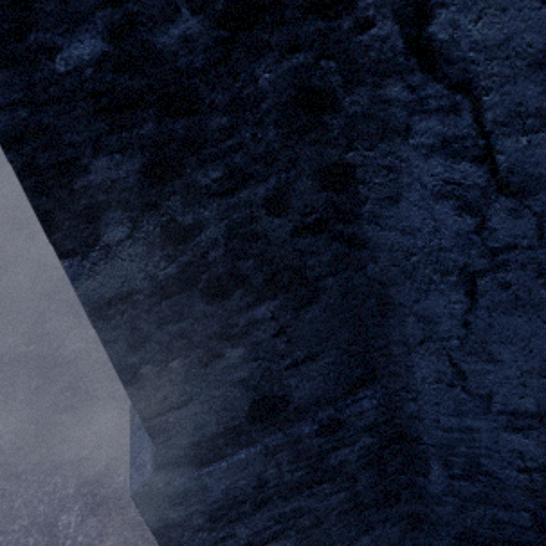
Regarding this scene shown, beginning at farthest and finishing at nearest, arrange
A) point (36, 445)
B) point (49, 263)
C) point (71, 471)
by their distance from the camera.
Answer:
point (49, 263)
point (36, 445)
point (71, 471)

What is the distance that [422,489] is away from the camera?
355 centimetres

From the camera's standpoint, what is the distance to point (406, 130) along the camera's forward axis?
7.22 ft

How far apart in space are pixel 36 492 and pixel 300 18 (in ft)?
19.2

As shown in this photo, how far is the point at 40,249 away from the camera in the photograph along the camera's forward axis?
11.0 meters

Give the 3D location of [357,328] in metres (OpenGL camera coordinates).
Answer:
(0.42, -0.25, -2.96)

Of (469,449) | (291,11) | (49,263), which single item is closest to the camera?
(291,11)

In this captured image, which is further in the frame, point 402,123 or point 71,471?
point 71,471

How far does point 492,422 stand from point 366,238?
118 centimetres

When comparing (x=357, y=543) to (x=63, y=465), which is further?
(x=63, y=465)

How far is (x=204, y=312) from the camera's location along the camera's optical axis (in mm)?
2624

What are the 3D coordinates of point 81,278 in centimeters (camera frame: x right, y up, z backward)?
(-79, -1, -239)

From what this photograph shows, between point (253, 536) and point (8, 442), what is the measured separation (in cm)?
465

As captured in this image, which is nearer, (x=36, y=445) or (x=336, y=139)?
(x=336, y=139)

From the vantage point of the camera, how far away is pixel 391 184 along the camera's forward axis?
2374 mm

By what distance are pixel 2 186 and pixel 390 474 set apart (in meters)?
14.0

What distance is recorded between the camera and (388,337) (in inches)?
115

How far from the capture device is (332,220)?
2.59 m

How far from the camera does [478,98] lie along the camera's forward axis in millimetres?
2026

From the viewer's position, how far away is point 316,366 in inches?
118

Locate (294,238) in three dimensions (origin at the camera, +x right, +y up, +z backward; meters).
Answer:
(0.10, 0.17, -2.57)

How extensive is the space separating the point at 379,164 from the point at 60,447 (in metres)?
5.69

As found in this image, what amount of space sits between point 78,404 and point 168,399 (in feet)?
15.9
